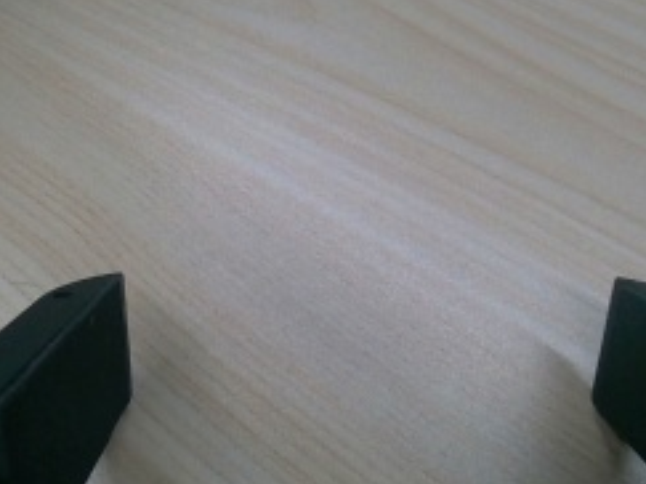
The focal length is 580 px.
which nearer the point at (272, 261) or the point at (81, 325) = the point at (81, 325)
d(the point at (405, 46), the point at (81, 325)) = 11.0 cm
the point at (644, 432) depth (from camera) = 7.9 cm
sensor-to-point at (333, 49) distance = 14.8 cm
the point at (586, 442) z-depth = 10.2 cm
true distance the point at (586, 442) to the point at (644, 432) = 2.5 cm
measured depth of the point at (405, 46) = 14.9 cm
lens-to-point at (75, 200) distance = 12.4 cm
